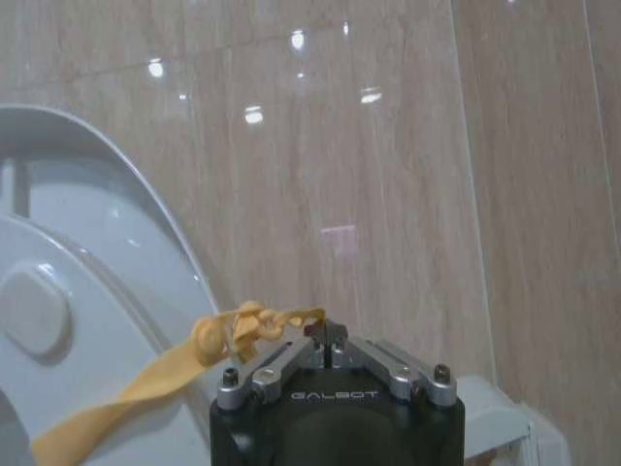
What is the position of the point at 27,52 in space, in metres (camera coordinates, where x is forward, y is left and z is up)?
(0.569, 0.524, 0.256)

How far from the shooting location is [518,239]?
446 mm

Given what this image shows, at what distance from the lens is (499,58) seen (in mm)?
456

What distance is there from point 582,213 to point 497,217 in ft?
0.505

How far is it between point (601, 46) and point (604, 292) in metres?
0.181

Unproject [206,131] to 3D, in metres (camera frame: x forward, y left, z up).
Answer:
(0.549, 0.190, 0.143)

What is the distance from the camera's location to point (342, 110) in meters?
0.537

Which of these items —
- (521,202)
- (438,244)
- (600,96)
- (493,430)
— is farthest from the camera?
(438,244)

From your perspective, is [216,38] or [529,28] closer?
[529,28]

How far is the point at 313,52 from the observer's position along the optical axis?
551 millimetres

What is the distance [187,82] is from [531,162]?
1.800ft

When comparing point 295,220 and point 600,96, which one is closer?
point 600,96

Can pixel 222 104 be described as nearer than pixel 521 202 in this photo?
No

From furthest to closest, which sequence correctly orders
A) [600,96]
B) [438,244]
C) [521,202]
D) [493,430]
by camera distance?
[438,244] → [521,202] → [493,430] → [600,96]

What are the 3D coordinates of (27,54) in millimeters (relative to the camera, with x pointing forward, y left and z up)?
(569, 523, 254)

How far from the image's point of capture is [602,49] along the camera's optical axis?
29.7 cm

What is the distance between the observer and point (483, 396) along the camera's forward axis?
0.396 metres

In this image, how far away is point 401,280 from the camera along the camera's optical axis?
1.634 feet

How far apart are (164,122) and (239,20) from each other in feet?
0.630

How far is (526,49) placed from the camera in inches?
15.64

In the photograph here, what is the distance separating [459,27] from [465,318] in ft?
1.207

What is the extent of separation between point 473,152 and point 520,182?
0.303ft

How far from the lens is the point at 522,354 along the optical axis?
1.484ft
